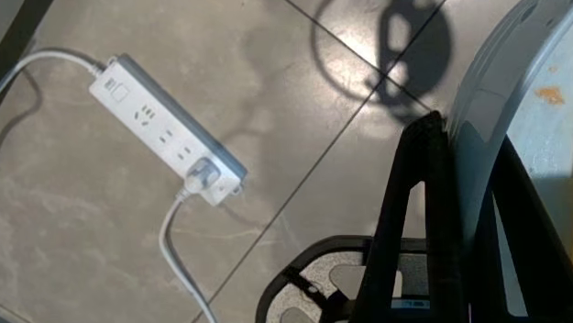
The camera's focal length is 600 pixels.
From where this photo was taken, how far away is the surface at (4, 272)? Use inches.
About 36.3 inches.
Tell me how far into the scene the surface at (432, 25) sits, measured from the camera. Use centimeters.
About 70.4 centimeters.
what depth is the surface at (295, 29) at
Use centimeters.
About 73.7 centimeters.
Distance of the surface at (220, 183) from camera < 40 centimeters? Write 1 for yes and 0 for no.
0
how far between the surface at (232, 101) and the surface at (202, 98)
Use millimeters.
About 38 millimeters.
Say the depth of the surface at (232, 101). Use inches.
About 30.7 inches.
